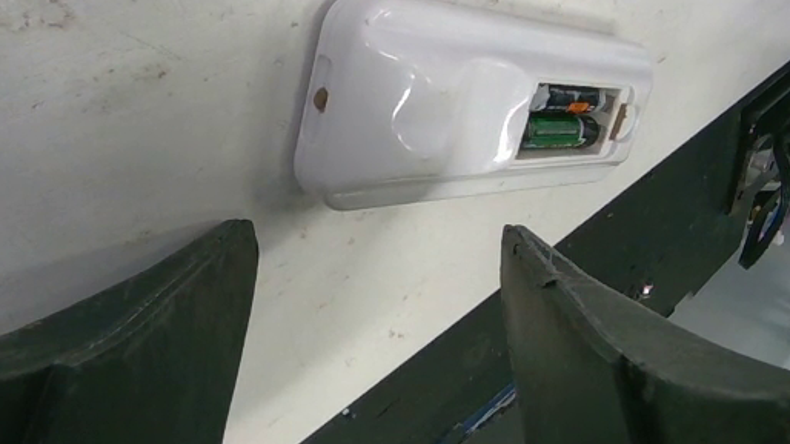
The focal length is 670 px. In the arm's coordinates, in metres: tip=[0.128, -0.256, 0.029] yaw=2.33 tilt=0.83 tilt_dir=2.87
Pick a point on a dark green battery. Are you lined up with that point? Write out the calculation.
Dark green battery: pixel (554, 131)
Where the gripper would land if it went straight down: (317, 196)
Offset right in the image ≈ 0.069 m
Offset up in the image ≈ 0.003 m
Image right, in the arm's axes = (cos(yaw), sin(yaw)) = (cos(2.33), sin(2.33)) = (-0.688, 0.725)
Image up, in the arm's axes = (-sin(yaw), cos(yaw)) = (-0.725, -0.688)
Move = offset right * image right + offset up * image up = 0.069 * (-0.688, 0.725) + 0.003 * (-0.725, -0.688) = (-0.050, 0.048) m
New position = tip + move = (0.128, -0.256) + (-0.050, 0.048) = (0.078, -0.208) m
Distance to move = sqrt((-0.050)^2 + 0.048^2) = 0.069 m
Lined up (within 0.02 m)? 0.069 >= 0.02, so no
